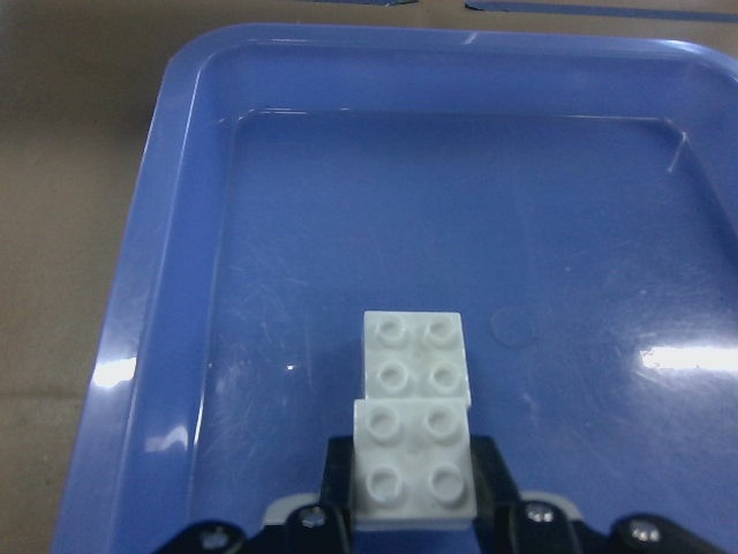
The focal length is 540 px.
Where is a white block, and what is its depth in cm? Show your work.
Position in the image: (413, 349)
Endpoints: (364, 358), (465, 358)
Span in the image = 465 − 364 = 101 px
Physical span ≈ 3.1 cm
Depth = focal length × physical span / span in the image = 540 × 3.1 / 101 = 16.6 cm
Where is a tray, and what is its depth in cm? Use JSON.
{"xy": [536, 185], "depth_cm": 23.5}
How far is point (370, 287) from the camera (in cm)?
20.1
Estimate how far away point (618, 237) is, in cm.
22.3
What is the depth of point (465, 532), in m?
0.16
